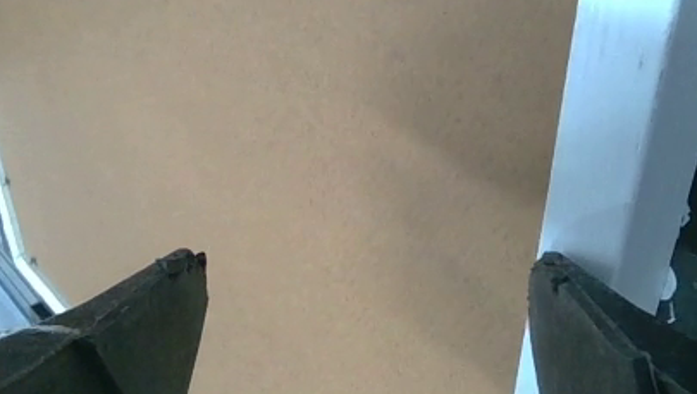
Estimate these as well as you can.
[INFO] larger camera distance the board located at (253,50) or the surface at (119,40): the surface at (119,40)
[INFO] the surface at (479,100) observed depth: 0.163 metres
[INFO] distance the surface at (508,298) to the board located at (253,50): 0.107 metres
[INFO] the surface at (172,116) camera depth: 0.284 metres
[INFO] the surface at (92,162)-the surface at (508,298) closer to camera: the surface at (508,298)
[INFO] the surface at (398,33) camera distance: 0.175 metres
[INFO] direct distance the surface at (54,283)–the surface at (479,100): 0.420 metres
[INFO] camera depth of the surface at (54,283): 0.510 metres
